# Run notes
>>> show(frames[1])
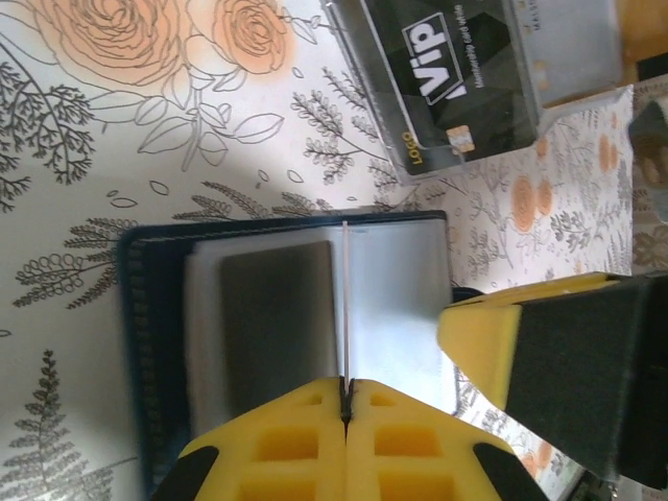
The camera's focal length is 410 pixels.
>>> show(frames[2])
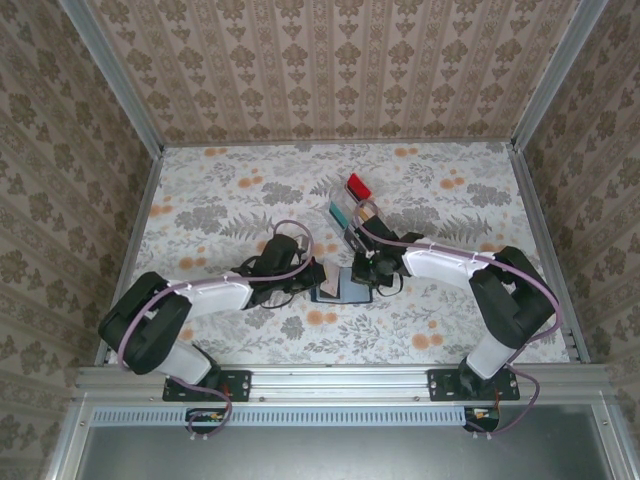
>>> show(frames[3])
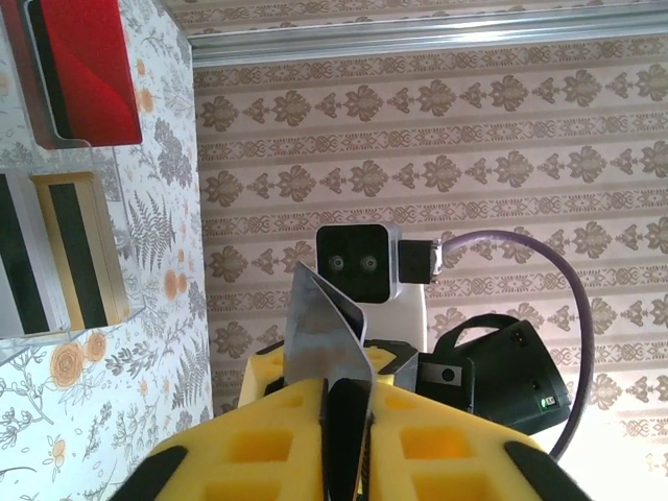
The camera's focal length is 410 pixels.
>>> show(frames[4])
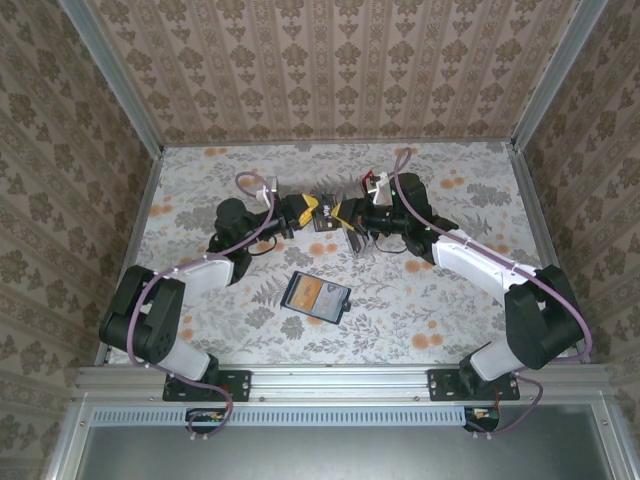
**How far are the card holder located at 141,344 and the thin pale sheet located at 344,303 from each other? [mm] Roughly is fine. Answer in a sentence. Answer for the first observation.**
That's roughly 70 millimeters.

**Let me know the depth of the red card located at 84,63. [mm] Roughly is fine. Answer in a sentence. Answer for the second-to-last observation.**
The camera is 229 millimeters from the red card located at 84,63.

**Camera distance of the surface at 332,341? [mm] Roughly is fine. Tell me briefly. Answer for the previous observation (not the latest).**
Estimated at 96 millimeters.

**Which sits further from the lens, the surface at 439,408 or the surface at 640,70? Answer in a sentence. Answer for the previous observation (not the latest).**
The farther one is the surface at 640,70.

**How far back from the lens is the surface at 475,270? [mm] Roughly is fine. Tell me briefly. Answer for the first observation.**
Roughly 237 millimeters.

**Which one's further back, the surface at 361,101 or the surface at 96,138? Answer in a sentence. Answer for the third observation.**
That would be the surface at 361,101.

